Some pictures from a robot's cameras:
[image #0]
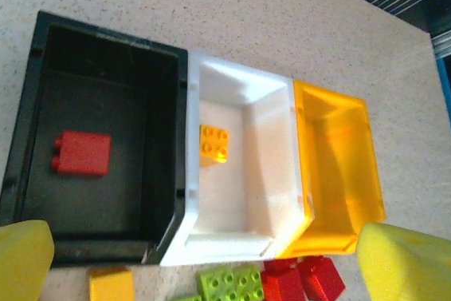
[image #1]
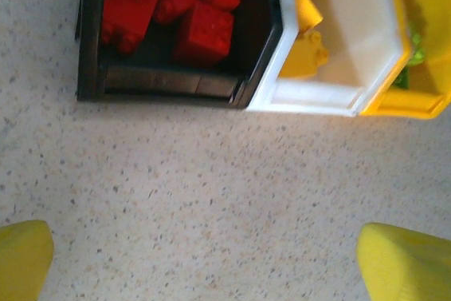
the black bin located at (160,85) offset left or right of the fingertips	Left 0.028m
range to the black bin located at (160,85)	0.197m
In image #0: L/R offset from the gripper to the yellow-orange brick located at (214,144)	Right 0.010m
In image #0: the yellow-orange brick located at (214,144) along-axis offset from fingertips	0.193m
